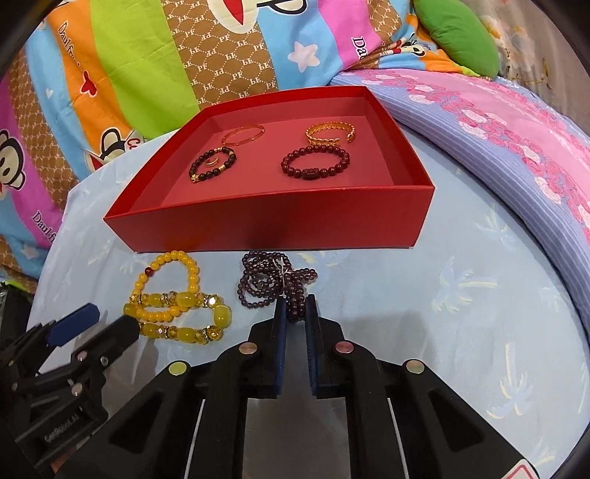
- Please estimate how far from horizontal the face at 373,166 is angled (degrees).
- about 1°
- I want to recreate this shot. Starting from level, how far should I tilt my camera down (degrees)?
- about 50°
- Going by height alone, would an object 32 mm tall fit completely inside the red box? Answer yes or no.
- yes
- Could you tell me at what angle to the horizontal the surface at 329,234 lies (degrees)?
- about 87°
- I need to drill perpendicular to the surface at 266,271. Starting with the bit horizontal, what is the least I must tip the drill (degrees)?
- about 78°
